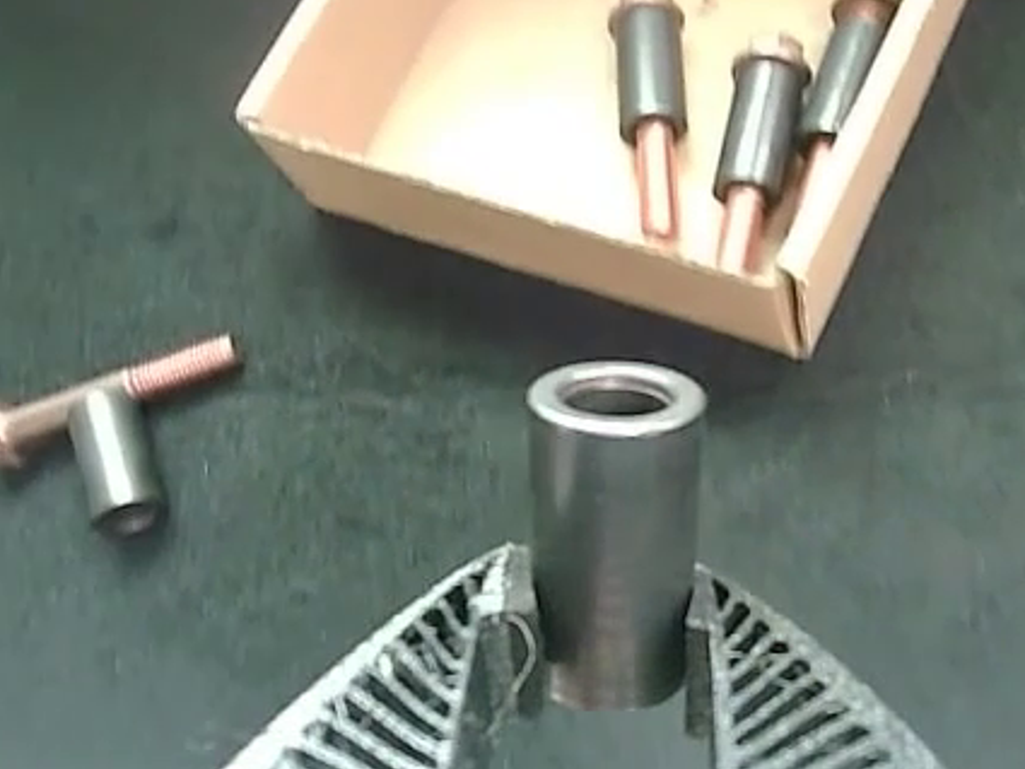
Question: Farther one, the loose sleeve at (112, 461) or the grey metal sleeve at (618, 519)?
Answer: The loose sleeve

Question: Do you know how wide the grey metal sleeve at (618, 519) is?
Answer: 1.8 cm

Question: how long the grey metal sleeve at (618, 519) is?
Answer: 4.0 cm

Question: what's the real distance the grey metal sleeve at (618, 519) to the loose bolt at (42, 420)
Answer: 23.8 cm

